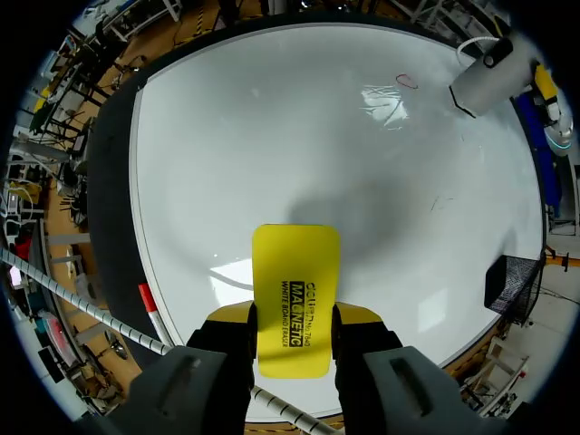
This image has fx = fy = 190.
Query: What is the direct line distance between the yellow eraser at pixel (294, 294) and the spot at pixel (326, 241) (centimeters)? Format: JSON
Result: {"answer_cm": 3.2}
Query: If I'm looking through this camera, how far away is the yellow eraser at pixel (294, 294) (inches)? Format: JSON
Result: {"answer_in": 3.7}
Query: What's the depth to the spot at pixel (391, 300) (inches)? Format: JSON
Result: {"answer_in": 6.8}
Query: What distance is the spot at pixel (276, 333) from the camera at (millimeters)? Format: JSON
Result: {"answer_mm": 93}
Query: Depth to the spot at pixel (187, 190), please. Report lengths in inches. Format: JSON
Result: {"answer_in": 6.9}
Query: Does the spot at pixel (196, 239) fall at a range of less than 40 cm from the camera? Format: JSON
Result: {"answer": true}
